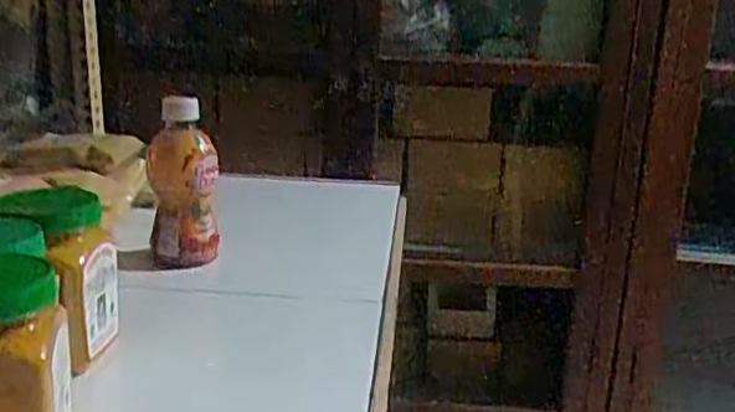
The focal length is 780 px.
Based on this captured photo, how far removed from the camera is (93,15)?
983 millimetres

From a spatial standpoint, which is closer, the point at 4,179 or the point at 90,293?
the point at 90,293

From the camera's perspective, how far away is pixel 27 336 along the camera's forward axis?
35.5cm

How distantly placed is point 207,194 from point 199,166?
0.089 feet

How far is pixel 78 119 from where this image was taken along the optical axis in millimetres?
1103

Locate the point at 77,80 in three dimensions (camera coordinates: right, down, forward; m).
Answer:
(-0.399, -0.174, 1.071)

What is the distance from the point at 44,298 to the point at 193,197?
1.007ft

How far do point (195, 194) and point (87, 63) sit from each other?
45.7cm

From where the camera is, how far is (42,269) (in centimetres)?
37.7

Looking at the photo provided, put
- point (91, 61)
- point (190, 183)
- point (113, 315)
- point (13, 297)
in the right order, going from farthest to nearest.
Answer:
1. point (91, 61)
2. point (190, 183)
3. point (113, 315)
4. point (13, 297)

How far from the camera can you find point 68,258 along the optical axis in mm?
467

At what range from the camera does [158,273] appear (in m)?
0.667

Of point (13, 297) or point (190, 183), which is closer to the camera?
point (13, 297)

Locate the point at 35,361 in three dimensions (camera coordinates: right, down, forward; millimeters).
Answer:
(-152, 71, 356)

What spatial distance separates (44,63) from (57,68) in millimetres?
75

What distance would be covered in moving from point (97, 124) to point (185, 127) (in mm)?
458

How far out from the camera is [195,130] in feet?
2.227

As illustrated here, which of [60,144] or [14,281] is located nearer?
[14,281]

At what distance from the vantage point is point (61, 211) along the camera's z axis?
467 millimetres

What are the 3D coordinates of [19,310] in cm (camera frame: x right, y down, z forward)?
(-16.0, 4.8, 35.7)

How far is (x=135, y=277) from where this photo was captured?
0.651 metres

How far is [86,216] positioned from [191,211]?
7.92 inches

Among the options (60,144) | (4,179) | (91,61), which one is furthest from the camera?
(91,61)
